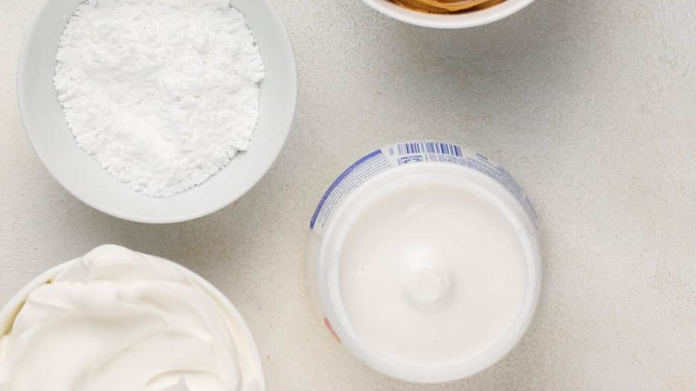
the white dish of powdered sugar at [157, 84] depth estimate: 22.1in
